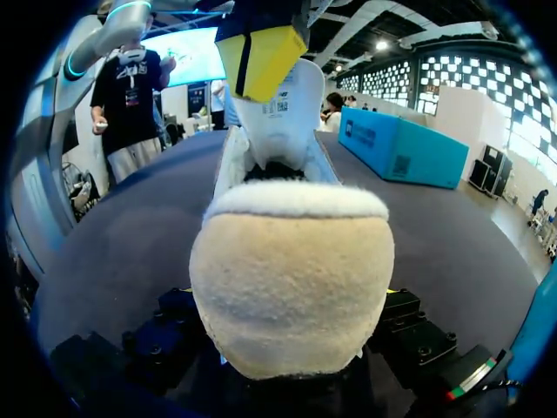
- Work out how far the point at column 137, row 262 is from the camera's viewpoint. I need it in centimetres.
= 14.5
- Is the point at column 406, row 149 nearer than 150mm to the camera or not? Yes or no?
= no
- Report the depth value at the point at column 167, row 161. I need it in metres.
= 0.417
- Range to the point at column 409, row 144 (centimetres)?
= 31.1
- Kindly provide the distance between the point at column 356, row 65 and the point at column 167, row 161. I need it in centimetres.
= 774.7
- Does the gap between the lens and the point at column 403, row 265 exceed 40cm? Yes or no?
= no
